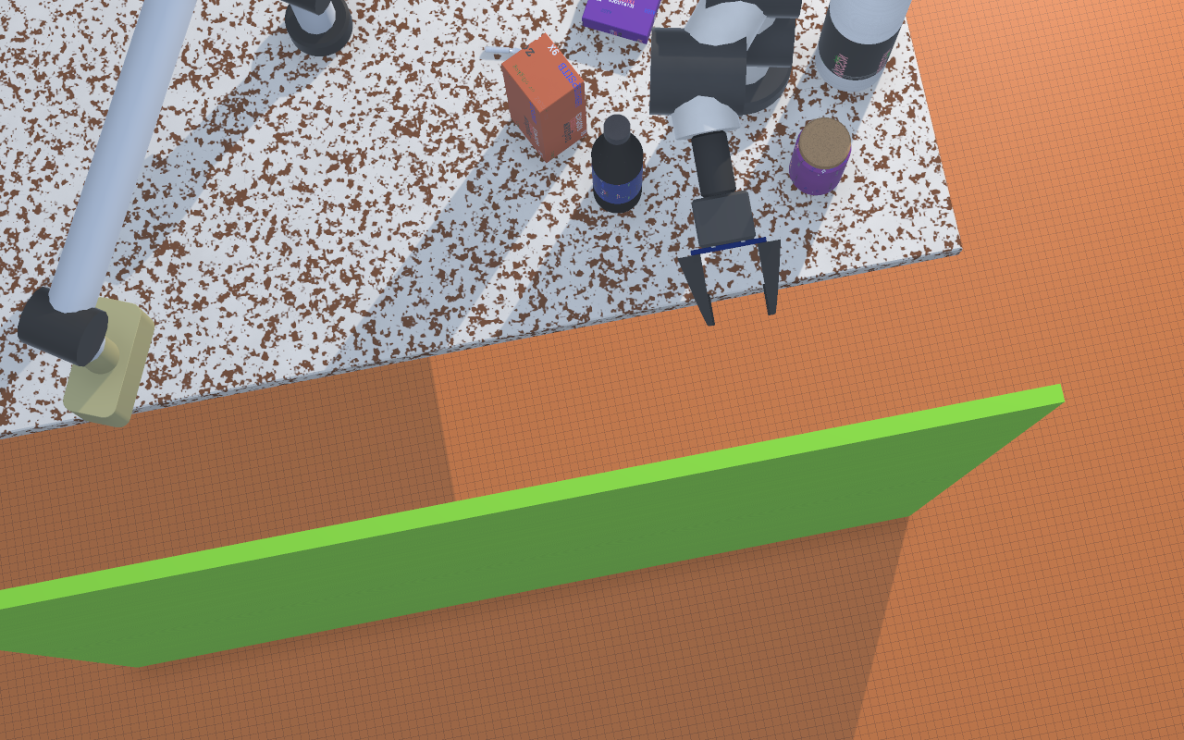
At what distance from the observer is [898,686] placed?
111.28 inches

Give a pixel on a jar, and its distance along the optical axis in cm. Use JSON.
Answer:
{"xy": [820, 156], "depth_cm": 204.9}

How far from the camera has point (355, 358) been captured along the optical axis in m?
2.126

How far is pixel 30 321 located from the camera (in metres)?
1.765

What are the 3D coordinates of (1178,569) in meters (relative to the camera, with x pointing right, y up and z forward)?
(0.952, -0.323, 2.856)

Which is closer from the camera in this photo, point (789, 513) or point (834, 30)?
point (834, 30)

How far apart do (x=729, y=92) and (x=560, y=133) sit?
9.71 inches

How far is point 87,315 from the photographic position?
5.802 feet

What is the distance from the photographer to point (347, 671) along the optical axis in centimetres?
284.6

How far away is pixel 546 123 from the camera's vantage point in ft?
6.691

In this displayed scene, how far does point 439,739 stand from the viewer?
2822 mm

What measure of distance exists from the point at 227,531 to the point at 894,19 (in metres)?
1.470

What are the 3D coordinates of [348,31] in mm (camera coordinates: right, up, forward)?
(-303, 420, 2187)

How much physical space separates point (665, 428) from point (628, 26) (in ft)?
2.981

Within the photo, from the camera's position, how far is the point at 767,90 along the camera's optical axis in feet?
7.050

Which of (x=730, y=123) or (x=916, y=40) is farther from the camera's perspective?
(x=916, y=40)

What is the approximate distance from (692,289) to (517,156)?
321 mm

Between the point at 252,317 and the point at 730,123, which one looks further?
the point at 252,317
